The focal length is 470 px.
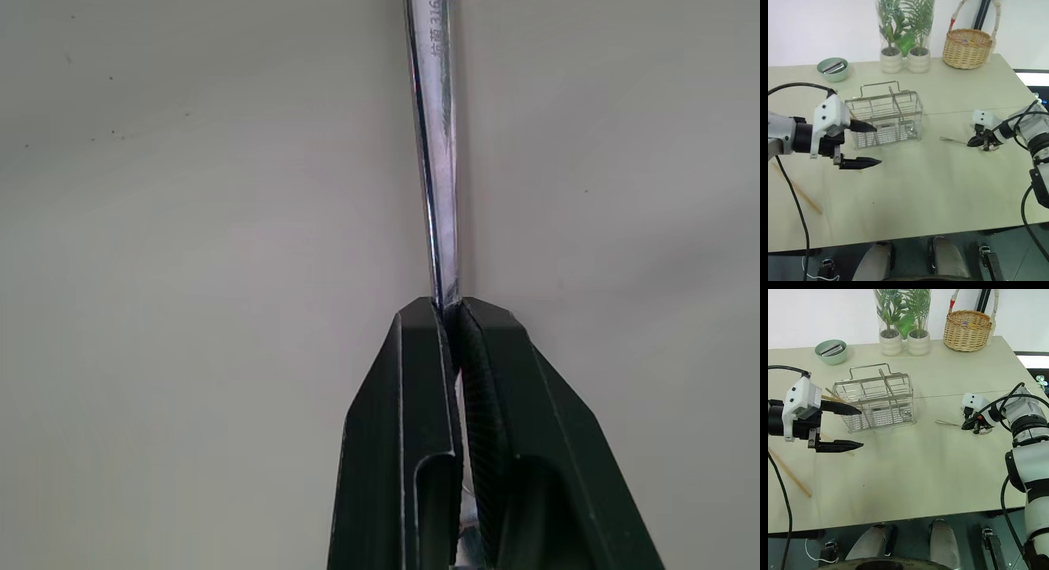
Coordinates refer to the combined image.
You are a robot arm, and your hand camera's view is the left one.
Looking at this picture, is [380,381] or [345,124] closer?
[380,381]

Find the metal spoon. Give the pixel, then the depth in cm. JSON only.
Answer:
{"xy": [429, 142], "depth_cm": 9.3}

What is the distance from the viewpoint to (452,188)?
95 millimetres

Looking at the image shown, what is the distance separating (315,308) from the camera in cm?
10.1

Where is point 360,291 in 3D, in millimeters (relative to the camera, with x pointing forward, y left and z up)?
(99, 3, -1)

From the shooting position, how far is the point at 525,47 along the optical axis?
94 millimetres

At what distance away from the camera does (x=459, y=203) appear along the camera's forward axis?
0.096m

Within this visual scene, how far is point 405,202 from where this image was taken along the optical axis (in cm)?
9.7

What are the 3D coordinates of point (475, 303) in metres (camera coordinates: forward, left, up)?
(0.090, -0.020, -0.003)

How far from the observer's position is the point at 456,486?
0.061 m

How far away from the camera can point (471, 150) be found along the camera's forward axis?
0.094 metres

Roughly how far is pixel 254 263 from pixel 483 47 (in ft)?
0.215

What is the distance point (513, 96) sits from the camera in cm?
9.4

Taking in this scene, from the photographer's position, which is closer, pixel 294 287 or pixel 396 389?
pixel 396 389

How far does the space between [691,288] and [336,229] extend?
0.248 ft

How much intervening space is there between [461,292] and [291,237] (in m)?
0.038

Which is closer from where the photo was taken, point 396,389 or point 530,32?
point 396,389

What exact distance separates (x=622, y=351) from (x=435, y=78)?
6.8 cm
